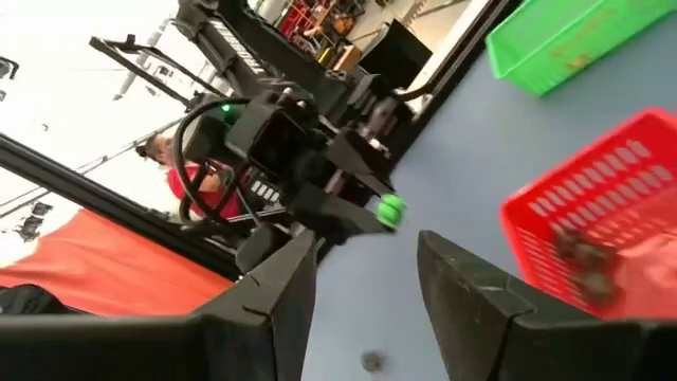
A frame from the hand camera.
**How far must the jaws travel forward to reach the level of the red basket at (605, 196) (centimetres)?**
12.8 cm

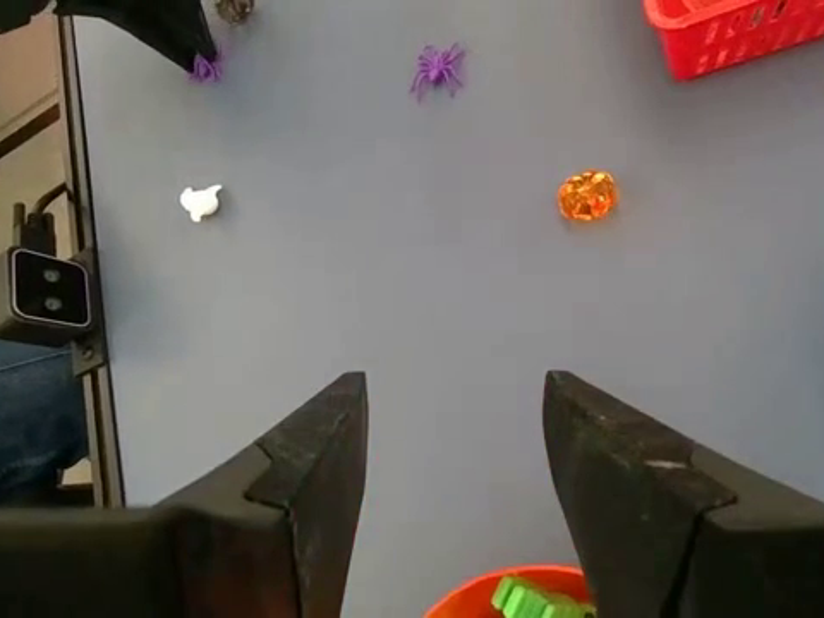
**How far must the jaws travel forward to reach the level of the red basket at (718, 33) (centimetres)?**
12.6 cm

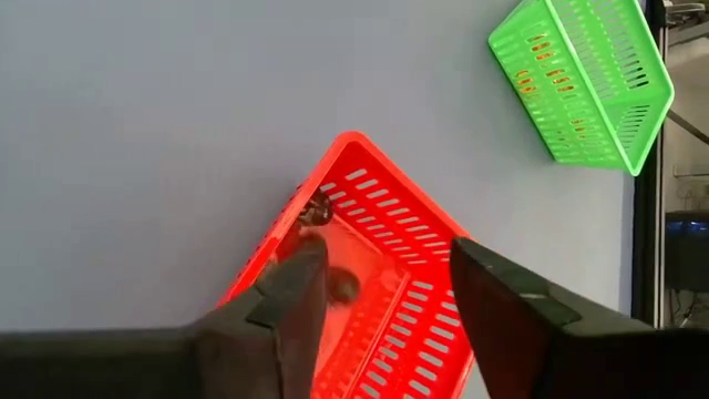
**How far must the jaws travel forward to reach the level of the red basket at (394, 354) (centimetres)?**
5.7 cm

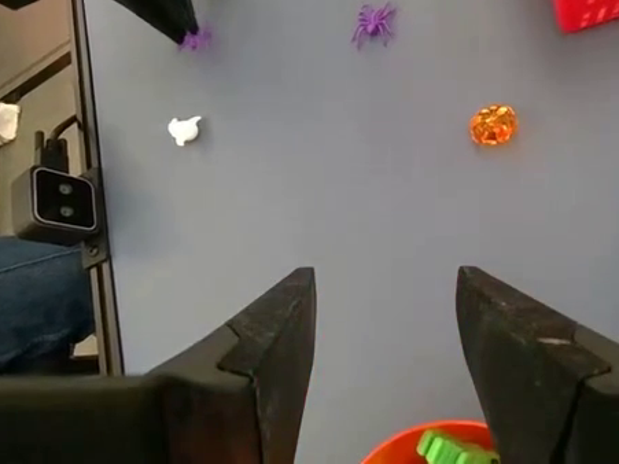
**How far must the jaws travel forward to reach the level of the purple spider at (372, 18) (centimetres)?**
21.6 cm

